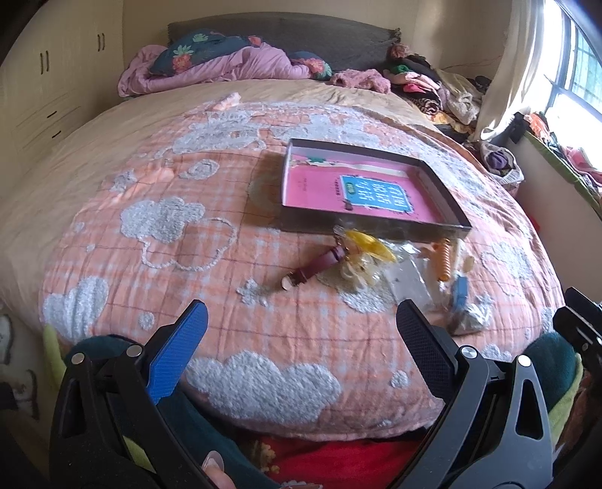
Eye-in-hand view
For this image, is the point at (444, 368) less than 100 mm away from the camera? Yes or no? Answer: Yes
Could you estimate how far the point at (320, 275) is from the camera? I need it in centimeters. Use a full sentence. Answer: The z-distance from the camera to the point at (320, 275) is 26.5 cm.
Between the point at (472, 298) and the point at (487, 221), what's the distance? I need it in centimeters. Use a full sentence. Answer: As the crow flies, the point at (472, 298) to the point at (487, 221) is 23.3 cm.
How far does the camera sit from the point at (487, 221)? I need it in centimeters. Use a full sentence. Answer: The estimated depth of the point at (487, 221) from the camera is 37.8 cm.
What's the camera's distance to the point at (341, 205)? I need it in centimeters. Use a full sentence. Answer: The distance between the lens and the point at (341, 205) is 34.8 cm.
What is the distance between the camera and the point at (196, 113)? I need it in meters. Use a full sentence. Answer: The point at (196, 113) lies at roughly 0.631 m from the camera.
